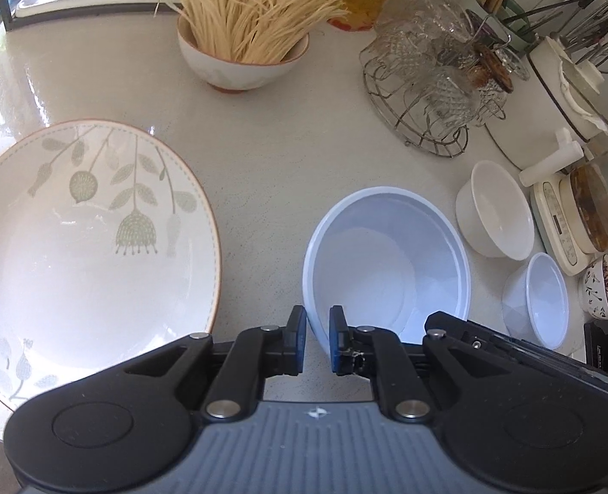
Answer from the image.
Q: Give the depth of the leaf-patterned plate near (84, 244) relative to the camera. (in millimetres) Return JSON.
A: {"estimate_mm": 171}
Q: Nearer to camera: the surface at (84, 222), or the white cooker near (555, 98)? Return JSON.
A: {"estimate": "surface at (84, 222)"}
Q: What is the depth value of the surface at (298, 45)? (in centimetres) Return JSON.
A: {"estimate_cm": 24.6}
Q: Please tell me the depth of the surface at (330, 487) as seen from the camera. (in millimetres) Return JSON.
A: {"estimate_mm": 40}
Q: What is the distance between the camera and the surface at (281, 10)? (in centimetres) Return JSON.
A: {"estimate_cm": 21.8}
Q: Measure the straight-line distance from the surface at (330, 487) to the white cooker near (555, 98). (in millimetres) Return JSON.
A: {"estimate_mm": 495}
